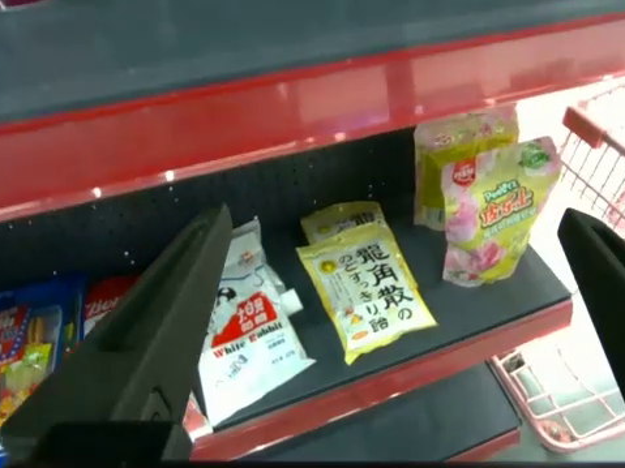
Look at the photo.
- For a two-finger grasp, how wide is the yellow bag at pixel 373,286, in centimeters? Tell me briefly.
- It measures about 12.9 centimeters.
- Depth to the yellow bag at pixel 373,286, please. In centimeters, please. Tell me briefly.
- The depth is 58.1 centimeters.
- Could you estimate how far the white bag at pixel 249,331 is from the camera, in centimeters? Tell me briefly.
- It's roughly 52.5 centimeters from the lens.
- Along the viewing direction, how far away is the green-pink bag at pixel 497,214, in centimeters? Tell me briefly.
- Its depth is about 54.4 centimeters.
